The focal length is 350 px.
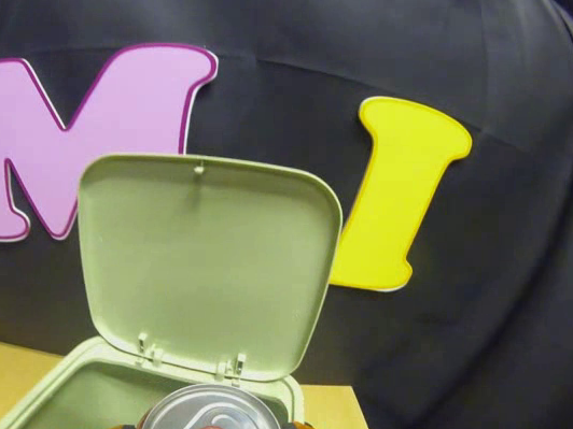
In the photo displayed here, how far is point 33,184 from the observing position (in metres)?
0.353

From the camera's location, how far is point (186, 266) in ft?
0.800

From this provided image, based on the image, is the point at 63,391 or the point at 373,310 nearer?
the point at 63,391

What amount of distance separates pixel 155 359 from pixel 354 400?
514mm

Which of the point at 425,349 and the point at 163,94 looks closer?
the point at 163,94

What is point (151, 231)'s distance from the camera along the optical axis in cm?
23.7

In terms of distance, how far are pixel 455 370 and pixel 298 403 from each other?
513 millimetres

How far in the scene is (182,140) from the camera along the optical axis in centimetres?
37.3

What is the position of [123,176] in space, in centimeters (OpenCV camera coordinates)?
(-11.1, -3.4, 22.4)

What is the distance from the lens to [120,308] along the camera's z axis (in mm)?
260

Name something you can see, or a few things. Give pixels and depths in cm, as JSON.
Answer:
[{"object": "green garbage bin", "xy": [33, 426], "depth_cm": 15.4}]

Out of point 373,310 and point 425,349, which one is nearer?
point 373,310

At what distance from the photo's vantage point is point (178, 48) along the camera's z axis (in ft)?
1.100

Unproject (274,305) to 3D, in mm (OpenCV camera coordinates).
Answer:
(-8, 76, 248)

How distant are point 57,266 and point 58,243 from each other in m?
0.044

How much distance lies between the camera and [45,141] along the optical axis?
1.109 ft

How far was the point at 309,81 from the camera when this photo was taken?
1.220ft

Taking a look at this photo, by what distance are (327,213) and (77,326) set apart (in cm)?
47.8
